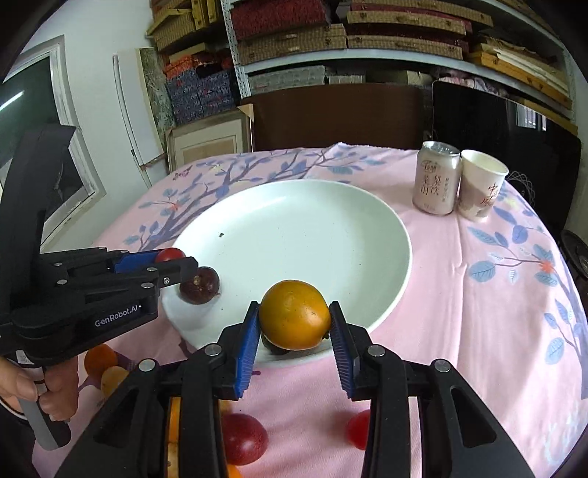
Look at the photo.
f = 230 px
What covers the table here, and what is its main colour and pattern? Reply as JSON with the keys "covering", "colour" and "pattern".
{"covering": "tablecloth", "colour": "pink", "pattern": "leafy branches"}
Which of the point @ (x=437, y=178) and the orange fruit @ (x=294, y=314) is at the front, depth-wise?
The orange fruit is closer to the camera.
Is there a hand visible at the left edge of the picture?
Yes, at the lower left
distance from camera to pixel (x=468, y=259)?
About 0.197 meters from the camera.
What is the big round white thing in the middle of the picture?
A plate or shallow dish
